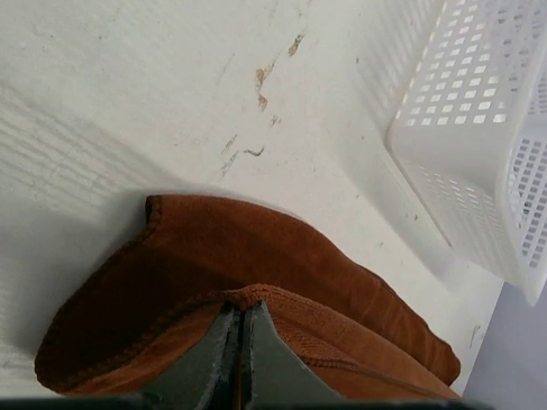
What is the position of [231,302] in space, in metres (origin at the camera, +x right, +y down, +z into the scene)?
(-0.013, 0.031, 0.135)

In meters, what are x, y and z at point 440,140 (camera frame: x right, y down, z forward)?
(0.120, -0.045, 0.316)

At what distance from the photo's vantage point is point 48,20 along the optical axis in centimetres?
15.9

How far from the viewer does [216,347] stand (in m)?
0.096

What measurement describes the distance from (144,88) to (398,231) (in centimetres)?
30.0

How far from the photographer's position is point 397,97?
0.362 m

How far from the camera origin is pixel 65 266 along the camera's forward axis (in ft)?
0.593

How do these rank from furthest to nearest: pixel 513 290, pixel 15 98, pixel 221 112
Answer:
pixel 513 290, pixel 221 112, pixel 15 98

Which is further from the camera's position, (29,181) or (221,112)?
(221,112)

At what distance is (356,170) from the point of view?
340 millimetres

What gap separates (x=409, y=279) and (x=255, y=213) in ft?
0.909

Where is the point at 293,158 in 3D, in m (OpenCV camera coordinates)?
(0.013, -0.029, 0.279)

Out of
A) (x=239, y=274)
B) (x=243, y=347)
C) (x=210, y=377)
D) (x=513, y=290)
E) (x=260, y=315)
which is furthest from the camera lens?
(x=513, y=290)

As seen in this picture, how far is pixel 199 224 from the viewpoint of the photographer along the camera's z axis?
0.225 m

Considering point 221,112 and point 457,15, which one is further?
point 457,15

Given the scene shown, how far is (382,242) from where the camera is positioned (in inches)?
15.76

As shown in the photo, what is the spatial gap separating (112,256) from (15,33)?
94mm

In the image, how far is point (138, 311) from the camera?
0.206m

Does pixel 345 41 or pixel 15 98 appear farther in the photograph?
pixel 345 41

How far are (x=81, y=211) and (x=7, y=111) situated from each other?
47 mm

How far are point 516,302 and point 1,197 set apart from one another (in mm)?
968

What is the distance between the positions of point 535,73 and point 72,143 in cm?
26.7

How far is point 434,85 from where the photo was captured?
34.3 centimetres
